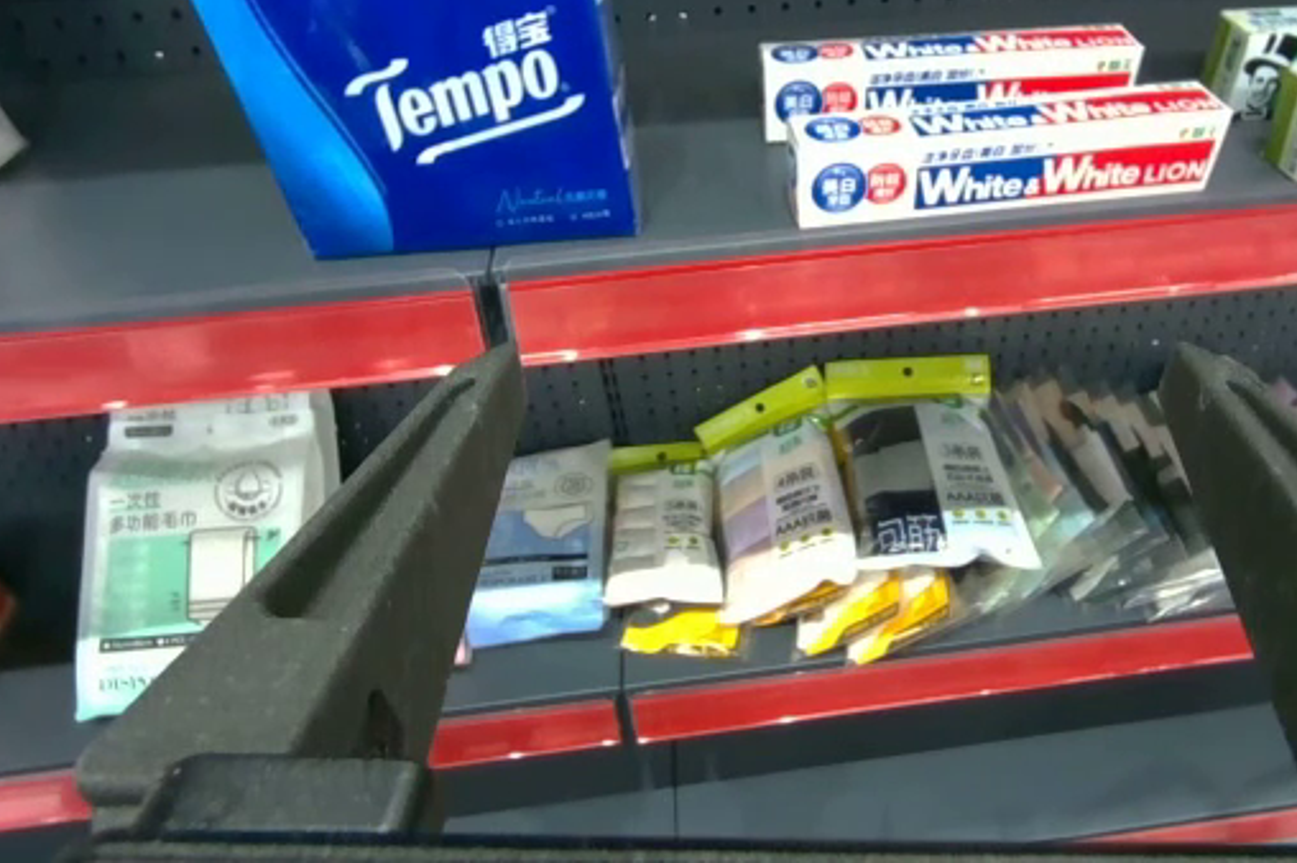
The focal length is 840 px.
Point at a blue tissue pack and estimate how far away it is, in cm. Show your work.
Pixel: (422, 57)
Edges: (242, 102), (619, 74)
Apparent size = sqrt((619 - 242)^2 + (102 - 74)^2) = 378 px
True size: about 16.1 cm
Distance from the camera = focal length * true size / apparent size = 840 * 16.1 / 378 = 35.8 cm
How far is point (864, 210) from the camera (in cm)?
39.8
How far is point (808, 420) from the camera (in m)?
0.774
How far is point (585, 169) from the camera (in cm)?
38.3
